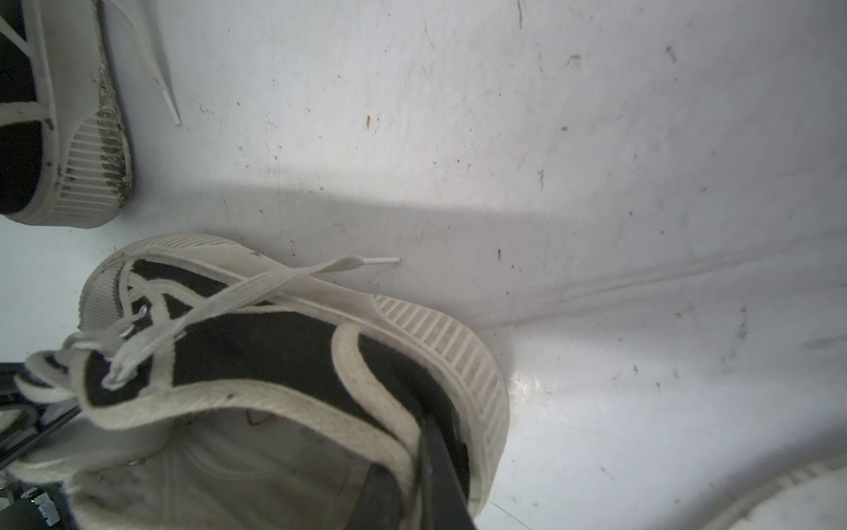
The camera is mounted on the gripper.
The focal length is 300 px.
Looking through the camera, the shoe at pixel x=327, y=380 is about 87 mm away.
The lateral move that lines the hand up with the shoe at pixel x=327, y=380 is 25 mm to the left.
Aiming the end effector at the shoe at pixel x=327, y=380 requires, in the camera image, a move up.
